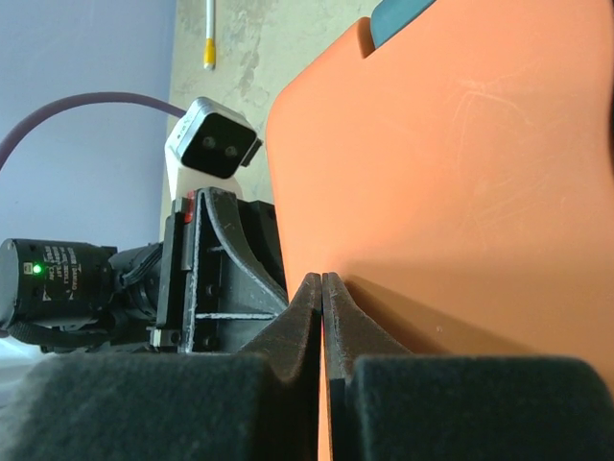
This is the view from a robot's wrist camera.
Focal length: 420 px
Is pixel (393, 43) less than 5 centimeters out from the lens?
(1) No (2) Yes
1
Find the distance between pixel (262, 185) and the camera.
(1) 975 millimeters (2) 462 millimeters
2
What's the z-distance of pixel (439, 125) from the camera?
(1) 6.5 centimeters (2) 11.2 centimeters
2
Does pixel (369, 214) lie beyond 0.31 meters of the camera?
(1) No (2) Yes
1
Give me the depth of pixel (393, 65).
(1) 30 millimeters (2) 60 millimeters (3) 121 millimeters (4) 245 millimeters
3
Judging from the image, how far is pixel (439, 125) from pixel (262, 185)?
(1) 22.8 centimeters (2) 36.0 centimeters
2
